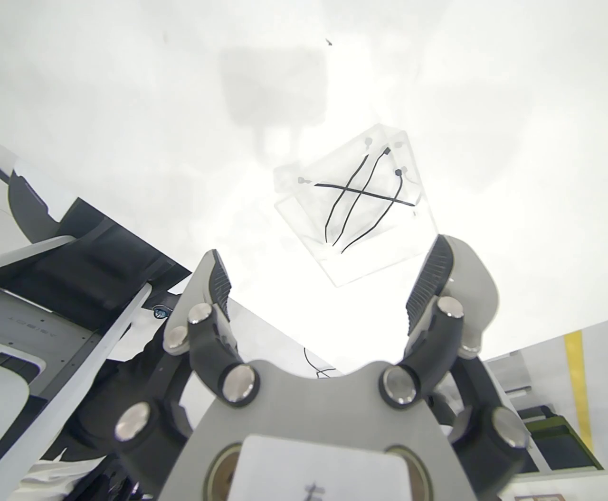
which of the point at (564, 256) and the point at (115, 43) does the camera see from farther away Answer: the point at (564, 256)
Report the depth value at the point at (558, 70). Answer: approximately 13.7 cm
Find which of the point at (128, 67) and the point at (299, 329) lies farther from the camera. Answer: the point at (299, 329)
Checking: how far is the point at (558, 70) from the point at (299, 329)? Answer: approximately 33.4 cm
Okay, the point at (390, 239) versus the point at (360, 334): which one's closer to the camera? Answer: the point at (390, 239)
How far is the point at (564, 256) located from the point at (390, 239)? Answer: approximately 18.4 cm
